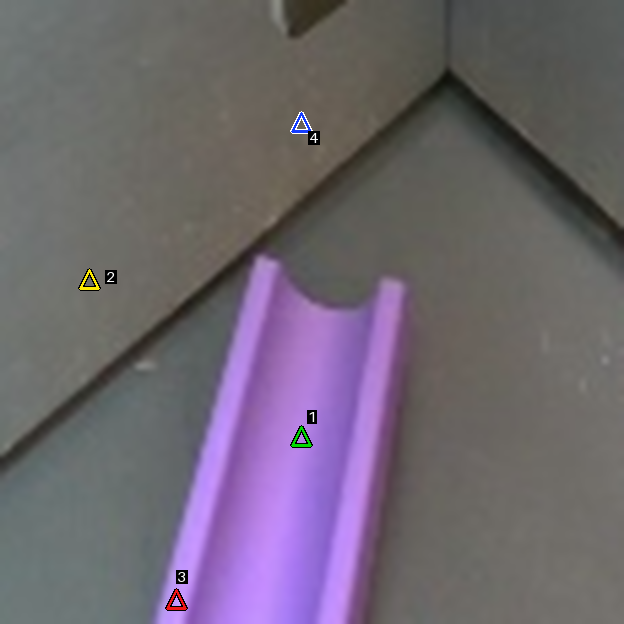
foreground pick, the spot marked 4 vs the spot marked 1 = The spot marked 1.
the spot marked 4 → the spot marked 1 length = 4.5 in.
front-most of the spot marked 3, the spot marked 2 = The spot marked 3.
